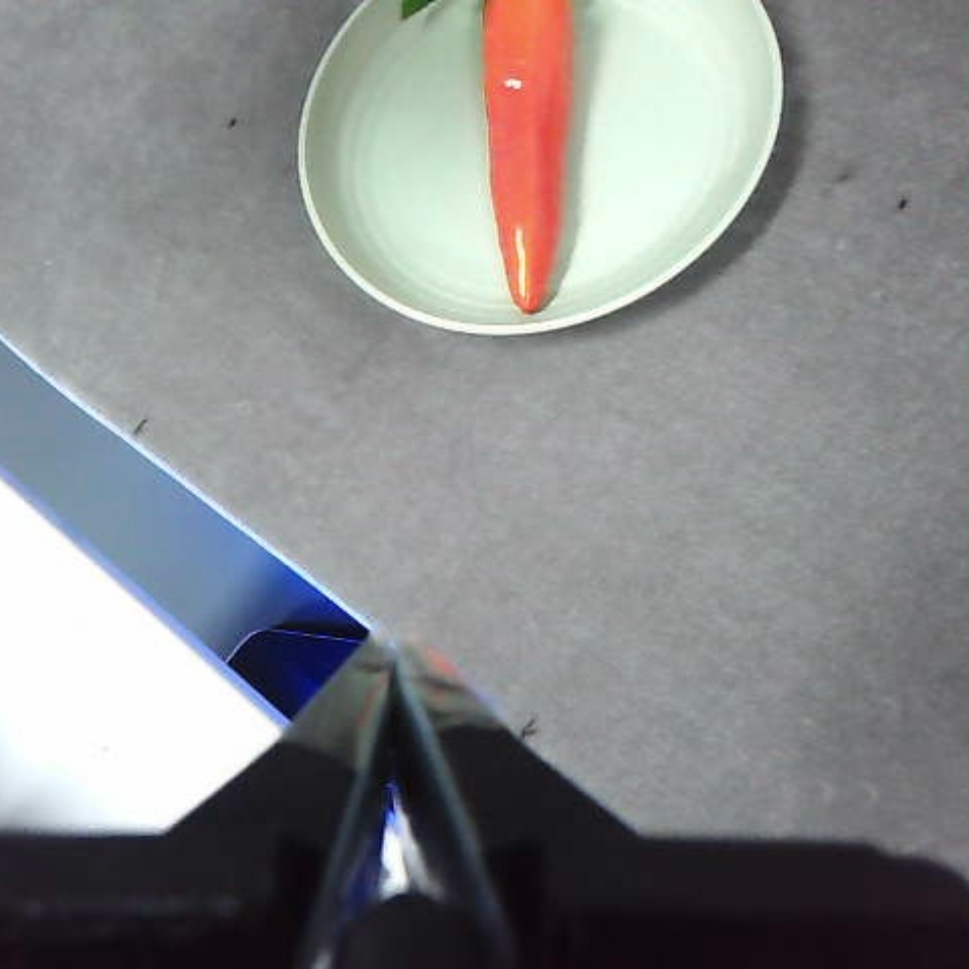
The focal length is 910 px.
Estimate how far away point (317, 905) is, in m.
0.074
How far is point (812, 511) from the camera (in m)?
0.332
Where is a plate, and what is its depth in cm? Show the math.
Location: (677, 79)
Opposite edges: (299, 167), (764, 167)
Size in the image = 764 - 299 = 465 px
Physical size ≈ 19.4 cm
Depth = focal length * physical size / size in the image = 910 * 19.4 / 465 = 38.0 cm
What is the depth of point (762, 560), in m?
0.333
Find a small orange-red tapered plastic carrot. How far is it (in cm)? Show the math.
Location: (525, 31)
Opposite edges: (489, 156), (564, 156)
Size in the image = 564 - 489 = 75 px
Physical size ≈ 3.0 cm
Depth = focal length * physical size / size in the image = 910 * 3.0 / 75 = 36.4 cm
